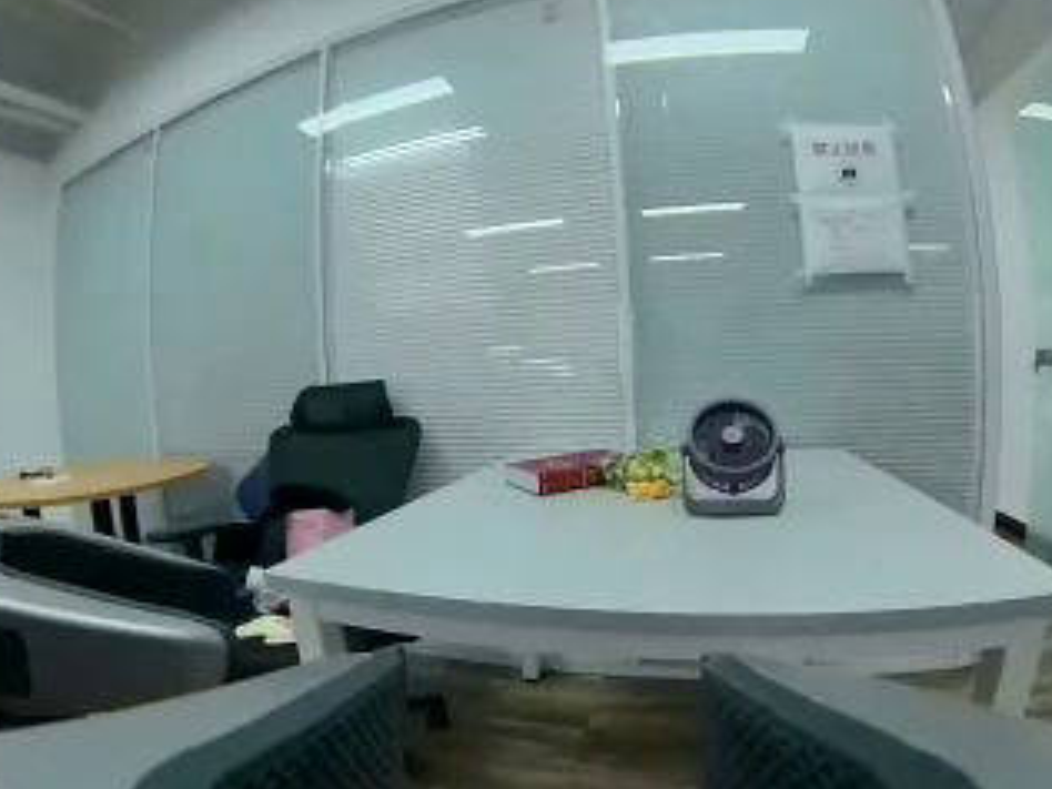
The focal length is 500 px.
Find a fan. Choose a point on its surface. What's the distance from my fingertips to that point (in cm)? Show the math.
Where the fingertips would meet: at (515, 652), depth ≈ 10.7 cm
Fan: at (734, 457), depth ≈ 79.8 cm
Ahead = object depth − fingertip depth = 79.8 − 10.7 = 69.1 cm
Right of the fingertips ≈ 31.5 cm
Down from the fingertips ≈ 1.5 cm
Straight-line distance = √(ahead² + right² + down²) = √(69.1² + 31.5² + 1.5²) = 76.0 cm
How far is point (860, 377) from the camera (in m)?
1.335
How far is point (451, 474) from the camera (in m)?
1.683
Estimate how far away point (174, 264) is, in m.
1.982
